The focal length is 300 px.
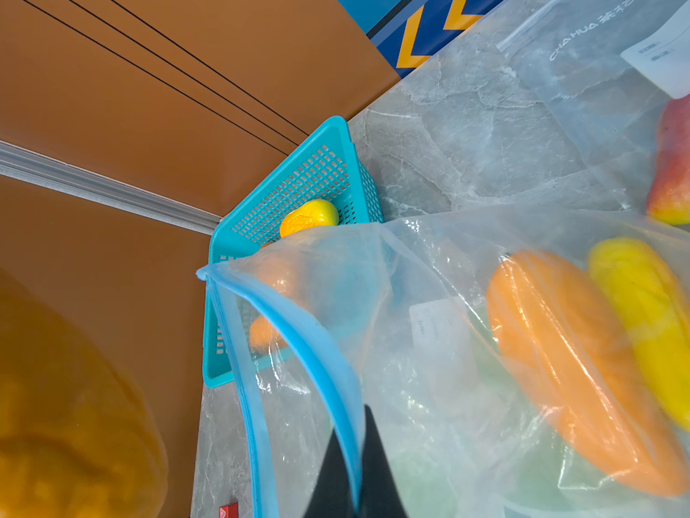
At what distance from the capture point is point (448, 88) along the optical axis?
0.406 meters

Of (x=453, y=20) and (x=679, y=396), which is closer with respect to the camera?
(x=679, y=396)

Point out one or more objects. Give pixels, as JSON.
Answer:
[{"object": "orange fruit", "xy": [577, 368]}, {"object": "clear zip-top bag", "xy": [447, 359]}, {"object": "held mango", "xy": [26, 406]}]

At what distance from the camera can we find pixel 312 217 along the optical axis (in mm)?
468

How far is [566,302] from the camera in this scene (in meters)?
0.209

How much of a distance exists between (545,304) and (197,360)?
0.756m

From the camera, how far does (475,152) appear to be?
1.178ft

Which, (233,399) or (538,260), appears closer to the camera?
(538,260)

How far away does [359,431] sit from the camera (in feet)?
0.265

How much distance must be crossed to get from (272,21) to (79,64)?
0.956 ft

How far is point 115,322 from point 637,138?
0.864 m

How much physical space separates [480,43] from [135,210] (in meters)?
0.769

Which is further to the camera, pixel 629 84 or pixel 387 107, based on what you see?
pixel 387 107

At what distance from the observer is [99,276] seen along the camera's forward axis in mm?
651

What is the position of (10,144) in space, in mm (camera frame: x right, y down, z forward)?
(-612, -196, 569)

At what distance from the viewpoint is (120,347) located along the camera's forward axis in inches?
25.52

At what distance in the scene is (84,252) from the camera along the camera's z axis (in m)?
0.642

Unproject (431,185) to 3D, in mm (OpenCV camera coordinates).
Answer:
(114, -91, 392)
